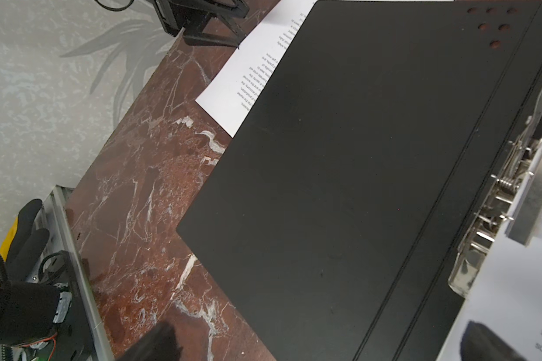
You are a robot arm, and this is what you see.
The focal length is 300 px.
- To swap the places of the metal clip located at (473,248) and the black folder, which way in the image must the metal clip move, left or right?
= left
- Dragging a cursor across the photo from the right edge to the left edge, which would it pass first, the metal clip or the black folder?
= the metal clip
